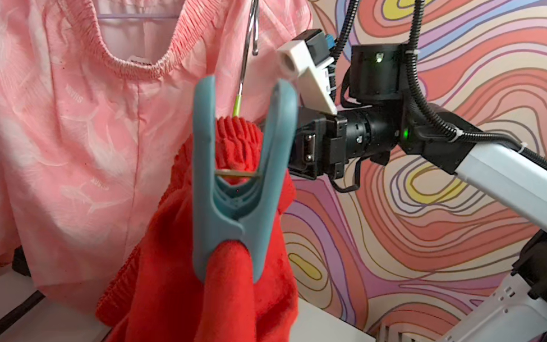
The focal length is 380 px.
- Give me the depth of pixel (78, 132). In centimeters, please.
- 42.6 centimetres
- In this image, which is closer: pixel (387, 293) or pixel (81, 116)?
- Pixel (81, 116)
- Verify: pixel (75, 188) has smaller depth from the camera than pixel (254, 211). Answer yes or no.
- No
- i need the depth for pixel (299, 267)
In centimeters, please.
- 97.1 centimetres
